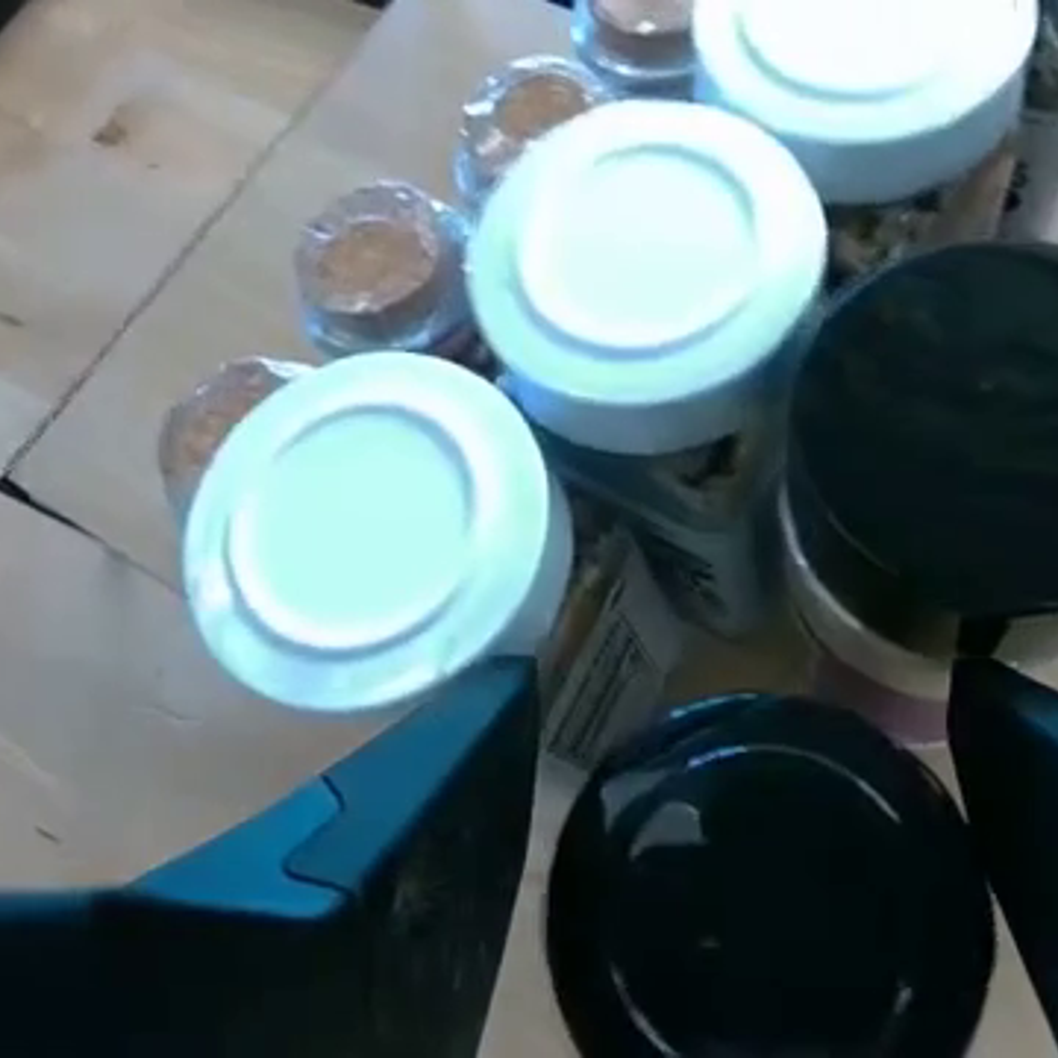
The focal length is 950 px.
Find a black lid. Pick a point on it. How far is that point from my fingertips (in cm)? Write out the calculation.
Where the fingertips would meet: at (745, 692), depth ~ 10.9 cm
Black lid: at (768, 886), depth ~ 8.7 cm
Ahead = object depth - fingertip depth = 8.7 - 10.9 = -2.2 cm
Right of the fingertips ~ 0.0 cm
Down from the fingertips ~ 1.4 cm
Total distance = sqrt(ahead**2 + right**2 + down**2) = sqrt((-2.2)**2 + 0.0**2 + 1.4**2) = 2.6 cm
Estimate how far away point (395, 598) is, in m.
0.10
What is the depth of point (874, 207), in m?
0.13
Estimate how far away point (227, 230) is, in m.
0.27
